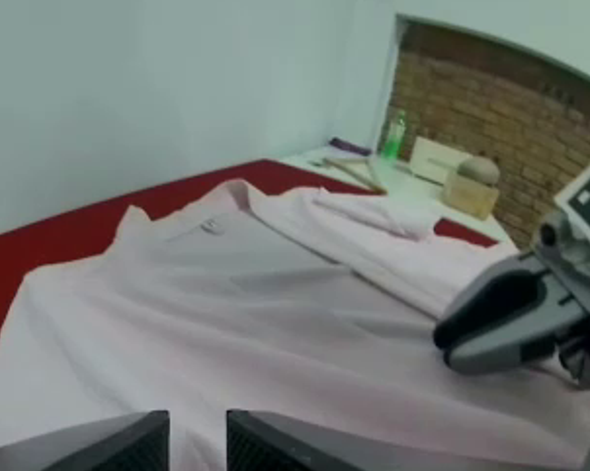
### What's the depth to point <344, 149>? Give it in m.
1.231

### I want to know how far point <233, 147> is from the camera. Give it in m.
0.627

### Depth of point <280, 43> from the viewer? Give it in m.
0.682

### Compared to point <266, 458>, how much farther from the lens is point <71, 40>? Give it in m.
0.163

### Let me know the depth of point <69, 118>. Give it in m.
0.265

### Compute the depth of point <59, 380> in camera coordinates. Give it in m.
0.108

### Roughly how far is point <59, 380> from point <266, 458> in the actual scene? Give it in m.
0.119

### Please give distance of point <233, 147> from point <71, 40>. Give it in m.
0.405

